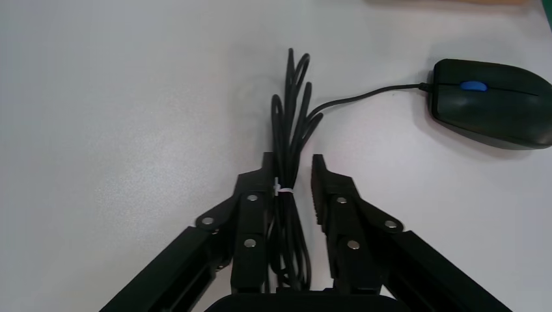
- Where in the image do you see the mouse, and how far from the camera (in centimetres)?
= [494, 104], 19.8 cm
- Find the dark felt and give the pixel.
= Not in this picture.
